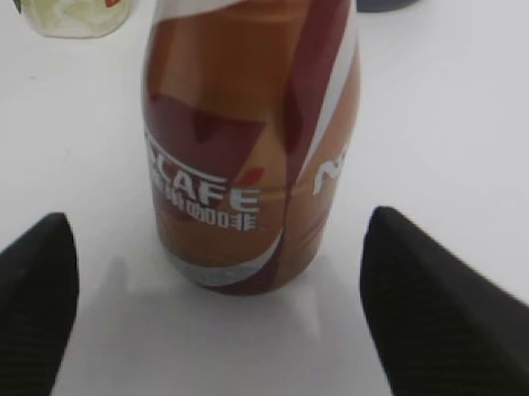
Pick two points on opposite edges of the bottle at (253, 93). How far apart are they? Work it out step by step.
Actual size ≈ 5.2 cm
Opposite edges: (143, 93), (358, 93)
Apparent size = 358 - 143 = 215 px
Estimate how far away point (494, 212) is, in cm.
19.7
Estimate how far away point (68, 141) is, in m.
0.214
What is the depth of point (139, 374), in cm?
15.8
